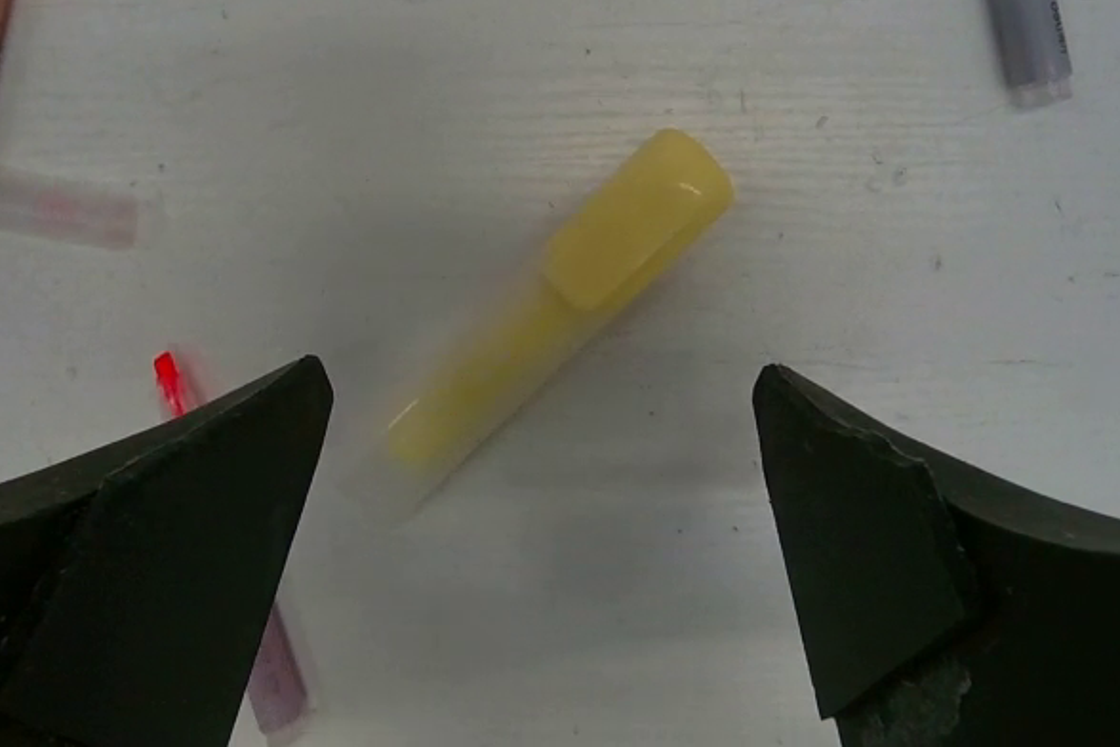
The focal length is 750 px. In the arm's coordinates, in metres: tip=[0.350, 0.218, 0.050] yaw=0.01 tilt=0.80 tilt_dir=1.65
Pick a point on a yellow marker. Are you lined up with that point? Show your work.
Yellow marker: pixel (572, 290)
Going straight down, the gripper lands at: (553, 362)
Gap right in the picture ≈ 0.005 m
Gap up in the picture ≈ 0.018 m
Picture right, in the arm's axes = (cos(yaw), sin(yaw)) = (cos(0.01), sin(0.01)) = (1.000, 0.010)
Picture up, in the arm's axes = (-sin(yaw), cos(yaw)) = (-0.010, 1.000)
Move = gap right × picture right + gap up × picture up = 0.005 × (1.000, 0.010) + 0.018 × (-0.010, 1.000) = (0.005, 0.018) m
New position = tip + move = (0.350, 0.218) + (0.005, 0.018) = (0.355, 0.236) m
Length of the move = √(0.005² + 0.018²) = 0.019 m
Lined up (within 0.02 m)? 0.019 < 0.02, so yes
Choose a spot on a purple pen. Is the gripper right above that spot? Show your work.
Purple pen: pixel (275, 683)
Going straight down, the gripper lands at: (553, 362)
Gap right in the picture ≈ -0.073 m
Gap up in the picture ≈ -0.086 m
Picture right, in the arm's axes = (cos(yaw), sin(yaw)) = (cos(0.01), sin(0.01)) = (1.000, 0.010)
Picture up, in the arm's axes = (-sin(yaw), cos(yaw)) = (-0.010, 1.000)
Move = gap right × picture right + gap up × picture up = -0.073 × (1.000, 0.010) + (-0.086) × (-0.010, 1.000) = (-0.072, -0.087) m
New position = tip + move = (0.350, 0.218) + (-0.072, -0.087) = (0.278, 0.131) m
Length of the move = √((-0.072)² + (-0.087)²) = 0.113 m
Lined up (within 0.02 m)? 0.113 ≥ 0.02, so no
